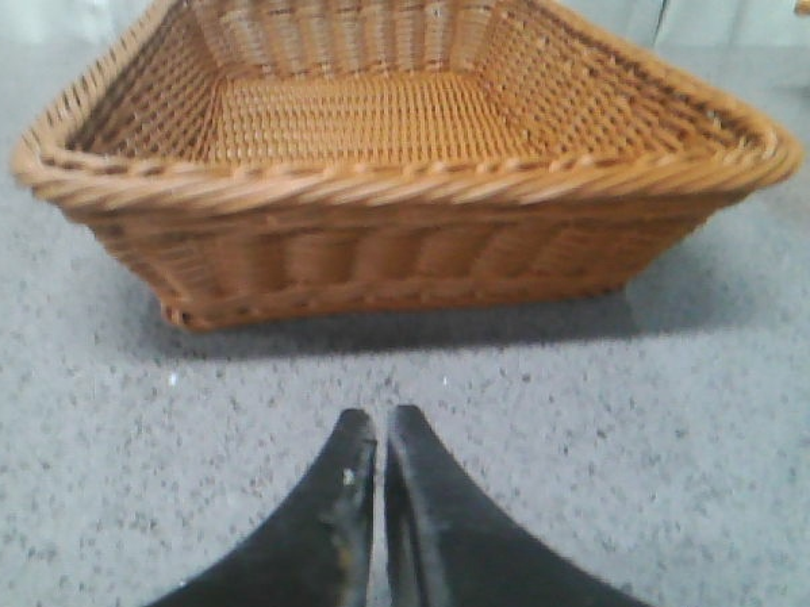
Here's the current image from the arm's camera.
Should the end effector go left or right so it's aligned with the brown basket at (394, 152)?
right

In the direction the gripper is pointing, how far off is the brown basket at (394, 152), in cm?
27.0 cm

